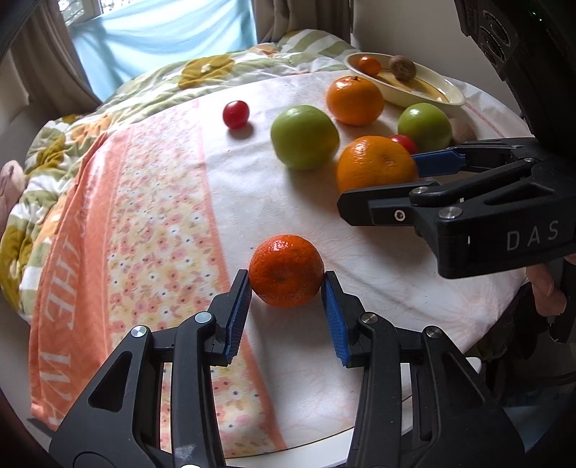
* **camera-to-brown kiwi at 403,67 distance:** 25.7 centimetres
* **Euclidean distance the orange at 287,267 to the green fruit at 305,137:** 9.2 centimetres
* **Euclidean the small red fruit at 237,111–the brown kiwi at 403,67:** 27.8 centimetres
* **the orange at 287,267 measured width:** 3.9 centimetres
